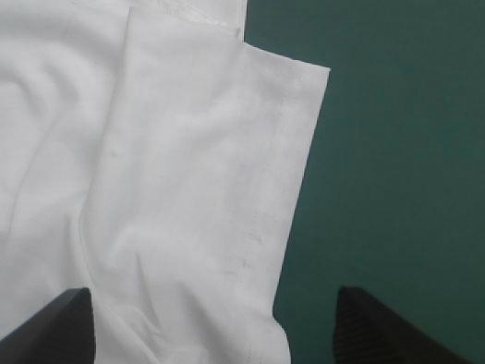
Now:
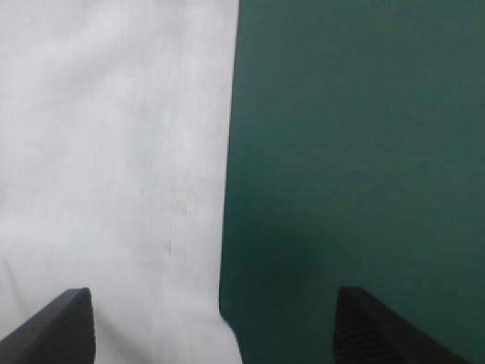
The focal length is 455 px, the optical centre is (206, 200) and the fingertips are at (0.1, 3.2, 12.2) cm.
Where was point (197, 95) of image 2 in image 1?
[281, 163]
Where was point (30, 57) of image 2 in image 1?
[174, 122]
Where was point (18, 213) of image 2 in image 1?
[146, 222]
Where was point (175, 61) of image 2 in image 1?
[269, 138]
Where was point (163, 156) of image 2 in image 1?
[250, 200]
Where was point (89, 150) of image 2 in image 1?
[200, 187]
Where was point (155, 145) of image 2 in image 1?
[246, 191]
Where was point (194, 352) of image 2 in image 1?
[257, 338]
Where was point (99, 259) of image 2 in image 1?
[195, 263]
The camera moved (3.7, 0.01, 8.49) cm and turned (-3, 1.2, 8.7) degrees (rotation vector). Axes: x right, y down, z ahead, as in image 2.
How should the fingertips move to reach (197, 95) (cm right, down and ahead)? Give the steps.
Same point in image 1: (281, 163)
Lens distortion: small
With the camera's turn undone = (281, 163) rotated by (3, -1.2, -8.7) degrees = (263, 129)
Shift in x = 263 − 197 = 66 px
Pixels from centre = 263 − 206 = 57 px
Depth = (focal length × move right − pixels from centre × move ahead) ÷ shift = (455 × 3.7 − 57 × 8.49) ÷ 66 = (1683.5 − 483.93) ÷ 66 = 1199.57 ÷ 66 = 18.2 cm
Right of the camera = (x − centre x) × depth ÷ focal length = (197 − 206) × 18.2 ÷ 455 = -0.4 cm
Down from the camera = (y − centre y) × depth ÷ focal length = (95 − 200) × 18.2 ÷ 455 = -4.2 cm
From the fingertips = (right, down, depth) − fingertips = (-0.4, -4.2, 18.2) − (0.1, 3.2, 12.2) = (-0.5, -7.4, 6.0) cm
Is that point where the fingertips would close? no
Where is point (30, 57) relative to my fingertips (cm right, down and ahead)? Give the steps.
Same point in image 1: (174, 122)
Lens distortion: small
With the camera's turn undone = (174, 122) rotated by (3, -1.2, -8.7) degrees = (151, 104)
Shift in x = 151 − 30 = 121 px
Pixels from centre = 151 − 206 = -55 px
Depth = (focal length × move right − pixels from centre × move ahead) ÷ shift = (455 × 3.7 − (-55) × 8.49) ÷ 121 = (1683.5 − (-466.95)) ÷ 121 = 2150.45 ÷ 121 = 17.8 cm
Right of the camera = (x − centre x) × depth ÷ focal length = (30 − 206) × 17.8 ÷ 455 = -6.9 cm
Down from the camera = (y − centre y) × depth ÷ focal length = (57 − 200) × 17.8 ÷ 455 = -5.6 cm
From the fingertips = (right, down, depth) − fingertips = (-6.9, -5.6, 17.8) − (0.1, 3.2, 12.2) = (-7.0, -8.8, 5.6) cm
Is that point where the fingertips would close? no
